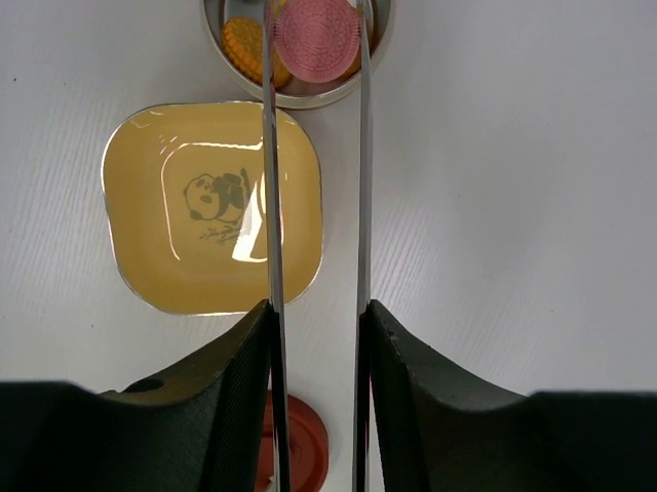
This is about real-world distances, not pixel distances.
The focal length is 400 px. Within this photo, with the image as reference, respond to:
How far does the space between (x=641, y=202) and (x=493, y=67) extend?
6.55 inches

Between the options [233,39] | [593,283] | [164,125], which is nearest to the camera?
[233,39]

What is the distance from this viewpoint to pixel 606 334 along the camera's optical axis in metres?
0.35

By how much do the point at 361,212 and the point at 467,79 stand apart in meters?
0.12

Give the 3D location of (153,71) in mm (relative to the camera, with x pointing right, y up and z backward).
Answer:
(-123, 126, -281)

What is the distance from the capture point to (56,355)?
324 millimetres

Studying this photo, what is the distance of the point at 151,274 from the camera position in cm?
29.2

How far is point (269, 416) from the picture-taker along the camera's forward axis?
32.8cm

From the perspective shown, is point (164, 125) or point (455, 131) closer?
point (164, 125)

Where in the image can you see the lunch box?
(308, 98)

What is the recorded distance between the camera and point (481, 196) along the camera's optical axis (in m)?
0.31

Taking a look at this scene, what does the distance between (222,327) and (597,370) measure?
13.06 inches

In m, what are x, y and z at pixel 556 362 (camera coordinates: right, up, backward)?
(0.201, -0.100, -0.351)

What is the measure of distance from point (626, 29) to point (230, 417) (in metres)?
0.38

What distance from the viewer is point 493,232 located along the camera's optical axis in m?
0.32

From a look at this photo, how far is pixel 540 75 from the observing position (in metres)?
0.30

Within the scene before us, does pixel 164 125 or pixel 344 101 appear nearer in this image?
pixel 164 125

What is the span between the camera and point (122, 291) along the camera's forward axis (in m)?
0.32
